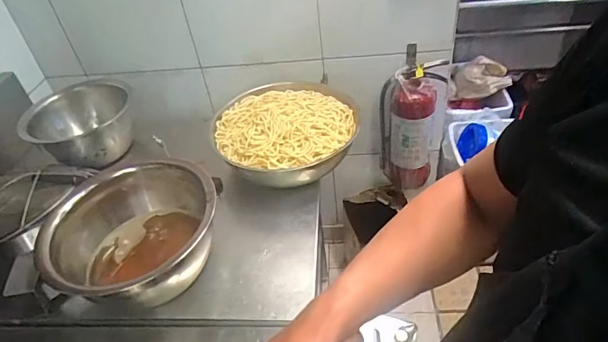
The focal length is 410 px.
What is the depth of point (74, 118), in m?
1.033
